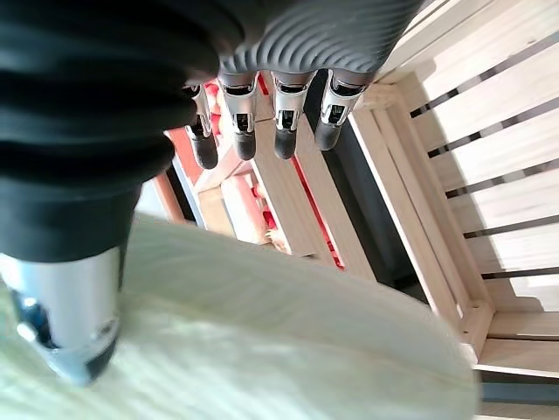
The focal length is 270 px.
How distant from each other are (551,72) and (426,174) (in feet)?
0.675

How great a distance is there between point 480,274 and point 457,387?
1.543ft

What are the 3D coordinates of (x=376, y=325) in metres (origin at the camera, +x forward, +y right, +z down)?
(0.128, 0.051, 0.048)

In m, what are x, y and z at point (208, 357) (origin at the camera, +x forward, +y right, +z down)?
(0.100, -0.021, 0.048)

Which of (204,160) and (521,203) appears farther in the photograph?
(521,203)

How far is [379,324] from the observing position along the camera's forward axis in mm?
130

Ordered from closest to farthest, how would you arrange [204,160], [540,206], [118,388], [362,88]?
[118,388] → [362,88] → [204,160] → [540,206]

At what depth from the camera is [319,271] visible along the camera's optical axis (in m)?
0.136

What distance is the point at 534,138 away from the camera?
1.323 ft

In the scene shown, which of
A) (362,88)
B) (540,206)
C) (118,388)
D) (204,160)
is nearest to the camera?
(118,388)

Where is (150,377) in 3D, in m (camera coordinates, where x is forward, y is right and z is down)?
(0.096, -0.040, 0.053)

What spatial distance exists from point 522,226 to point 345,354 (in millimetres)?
507

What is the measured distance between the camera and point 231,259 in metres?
0.118

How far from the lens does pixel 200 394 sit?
0.328ft

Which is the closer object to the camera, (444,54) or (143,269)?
(143,269)

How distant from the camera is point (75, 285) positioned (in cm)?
6.6

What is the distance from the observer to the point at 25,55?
40 millimetres

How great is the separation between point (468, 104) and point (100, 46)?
0.556 m

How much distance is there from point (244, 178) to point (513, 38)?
51.3 cm

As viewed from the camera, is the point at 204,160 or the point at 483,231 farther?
the point at 483,231

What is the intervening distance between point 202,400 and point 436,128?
21.62 inches

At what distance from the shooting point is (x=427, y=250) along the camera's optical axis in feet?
1.504

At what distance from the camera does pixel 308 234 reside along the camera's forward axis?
16.92 inches
